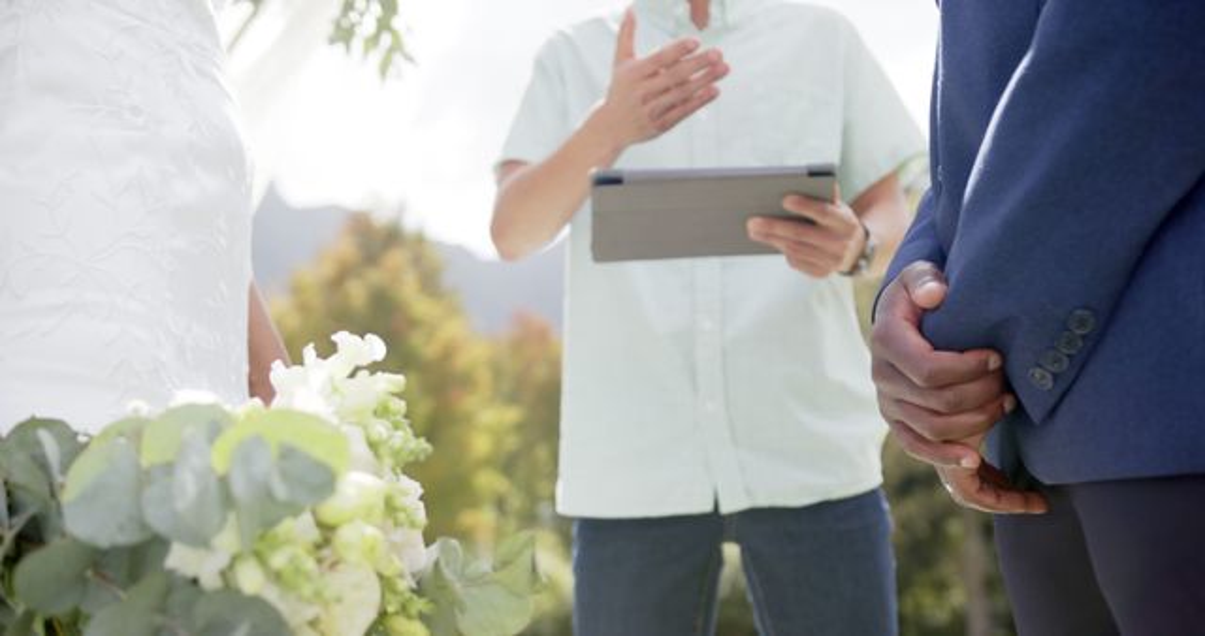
the eucalyptus leaf near (185,493) or the tablet computer nearer to camera
Looking at the eucalyptus leaf near (185,493) and the tablet computer, what sits nearer the lens is the eucalyptus leaf.

Tell me if the eucalyptus leaf near (185,493) is wider than 0.2 m. (yes/no)
no

So how long's the tablet computer?
The maximum extent of the tablet computer is roughly 0.26 m.

